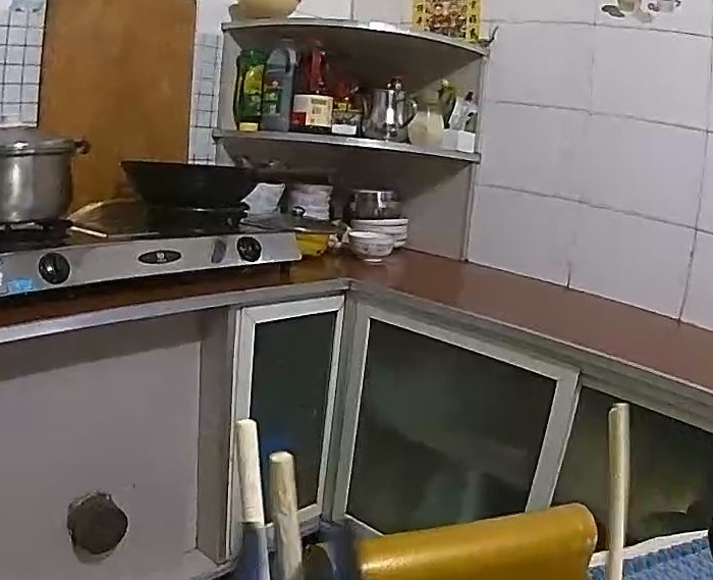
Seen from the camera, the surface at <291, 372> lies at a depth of 135 cm.
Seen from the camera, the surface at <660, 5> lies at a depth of 141 cm.
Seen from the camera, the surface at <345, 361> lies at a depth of 143 cm.
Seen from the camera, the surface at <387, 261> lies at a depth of 171 cm.
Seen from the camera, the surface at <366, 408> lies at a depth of 144 cm.
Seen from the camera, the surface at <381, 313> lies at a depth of 136 cm.
